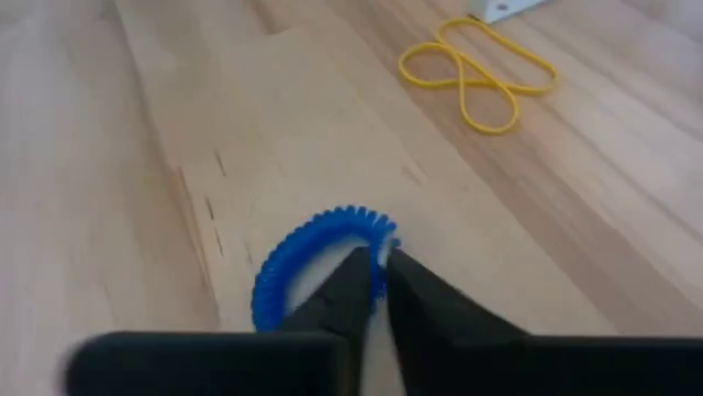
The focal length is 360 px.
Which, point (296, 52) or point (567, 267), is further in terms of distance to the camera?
point (296, 52)

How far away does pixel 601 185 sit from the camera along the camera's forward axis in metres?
0.14

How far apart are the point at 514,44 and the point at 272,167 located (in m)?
0.14

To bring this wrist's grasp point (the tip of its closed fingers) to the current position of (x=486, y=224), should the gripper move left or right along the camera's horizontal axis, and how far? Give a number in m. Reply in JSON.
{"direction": "right", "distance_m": 0.041}

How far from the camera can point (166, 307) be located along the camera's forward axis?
122 mm

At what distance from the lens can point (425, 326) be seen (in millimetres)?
69

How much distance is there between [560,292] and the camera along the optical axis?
11.8cm

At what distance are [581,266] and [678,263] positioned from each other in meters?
0.03

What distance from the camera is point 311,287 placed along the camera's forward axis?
123 mm

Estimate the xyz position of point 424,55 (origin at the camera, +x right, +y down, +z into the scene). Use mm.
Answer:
(39, -74, 182)

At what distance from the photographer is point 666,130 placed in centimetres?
15.1

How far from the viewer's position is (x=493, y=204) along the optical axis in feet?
0.45

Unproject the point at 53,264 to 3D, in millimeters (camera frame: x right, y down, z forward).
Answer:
(-111, 24, 132)

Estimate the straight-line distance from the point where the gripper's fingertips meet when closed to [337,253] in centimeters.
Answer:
2.4

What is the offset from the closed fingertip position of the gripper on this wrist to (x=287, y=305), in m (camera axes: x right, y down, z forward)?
(-0.031, 0.017, 0.011)

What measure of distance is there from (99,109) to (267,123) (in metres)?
0.09

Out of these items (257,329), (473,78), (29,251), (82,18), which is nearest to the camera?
(257,329)

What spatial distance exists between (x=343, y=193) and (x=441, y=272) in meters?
0.05

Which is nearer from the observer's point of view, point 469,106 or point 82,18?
point 469,106

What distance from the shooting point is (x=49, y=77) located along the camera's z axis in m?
0.19

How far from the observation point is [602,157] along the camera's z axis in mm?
145

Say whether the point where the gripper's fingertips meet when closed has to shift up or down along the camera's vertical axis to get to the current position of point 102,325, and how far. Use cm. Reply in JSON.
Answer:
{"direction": "down", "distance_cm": 2.4}

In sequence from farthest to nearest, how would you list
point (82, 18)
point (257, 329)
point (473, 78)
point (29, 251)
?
point (82, 18), point (473, 78), point (29, 251), point (257, 329)

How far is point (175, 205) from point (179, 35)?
0.377 ft

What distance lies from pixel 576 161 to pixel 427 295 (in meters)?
0.11

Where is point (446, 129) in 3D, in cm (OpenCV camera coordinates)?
(4.3, -3.1, 15.7)

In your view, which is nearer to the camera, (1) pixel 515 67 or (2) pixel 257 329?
(2) pixel 257 329
